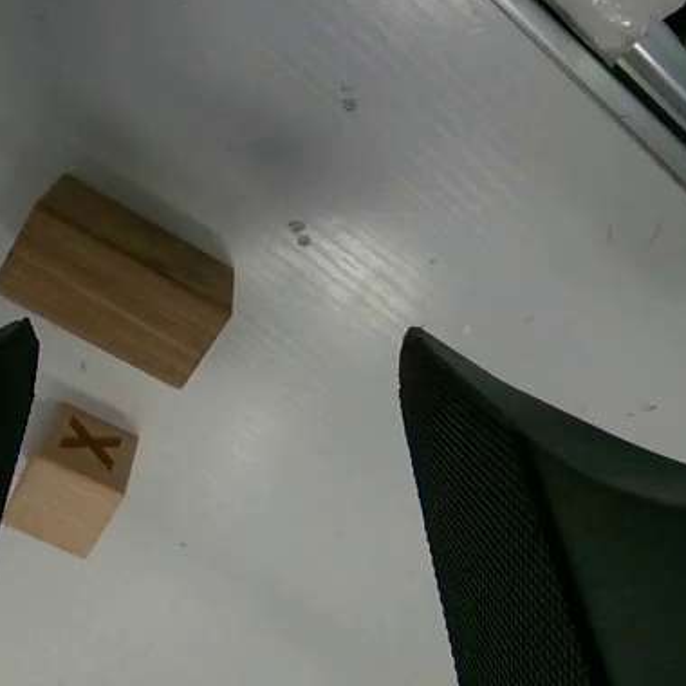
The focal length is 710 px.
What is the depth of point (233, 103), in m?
0.201
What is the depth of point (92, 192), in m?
0.207
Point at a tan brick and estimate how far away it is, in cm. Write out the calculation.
Pixel: (116, 280)
Opposite edges: (22, 226), (216, 338)
Apparent size = sqrt((216 - 22)**2 + (338 - 226)**2) = 224 px
Physical size ~ 5.9 cm
Depth = focal length * physical size / apparent size = 710 * 5.9 / 224 = 18.7 cm
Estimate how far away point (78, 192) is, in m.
0.202
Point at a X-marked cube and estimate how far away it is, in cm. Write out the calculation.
Pixel: (73, 479)
Opposite edges: (45, 540), (104, 421)
Apparent size = sqrt((104 - 45)**2 + (540 - 421)**2) = 133 px
Physical size ~ 4.0 cm
Depth = focal length * physical size / apparent size = 710 * 4.0 / 133 = 21.4 cm
